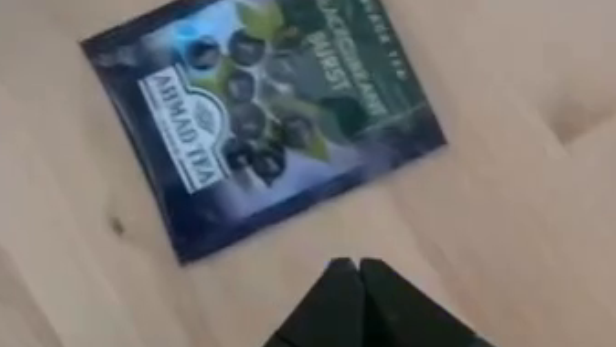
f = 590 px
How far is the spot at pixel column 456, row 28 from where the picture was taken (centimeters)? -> 16.0
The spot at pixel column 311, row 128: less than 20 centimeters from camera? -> yep
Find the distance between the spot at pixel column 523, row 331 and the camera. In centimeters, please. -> 15.5
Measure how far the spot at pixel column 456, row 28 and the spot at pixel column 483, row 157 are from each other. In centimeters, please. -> 3.6
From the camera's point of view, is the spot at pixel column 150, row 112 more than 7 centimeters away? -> yep
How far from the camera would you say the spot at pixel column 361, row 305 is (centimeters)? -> 8.2
